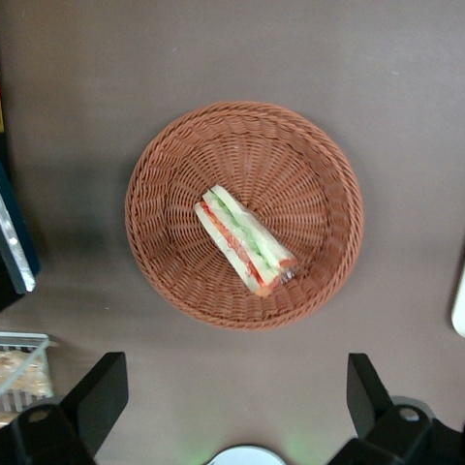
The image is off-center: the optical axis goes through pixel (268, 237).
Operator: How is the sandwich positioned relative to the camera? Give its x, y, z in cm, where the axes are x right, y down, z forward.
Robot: (-1.1, 2.1, 41.3)
